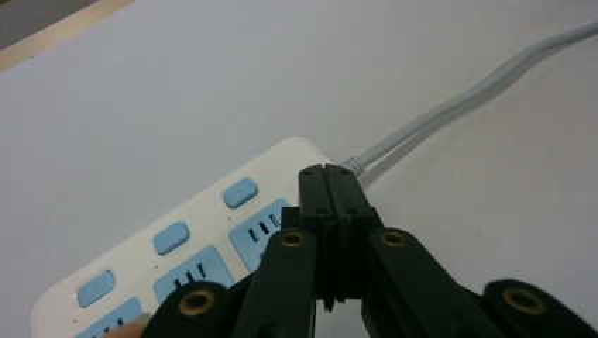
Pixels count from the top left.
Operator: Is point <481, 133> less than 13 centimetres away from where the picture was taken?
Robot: no
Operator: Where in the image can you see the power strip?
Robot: <175, 247>
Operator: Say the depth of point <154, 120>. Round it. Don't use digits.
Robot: twenty-five centimetres
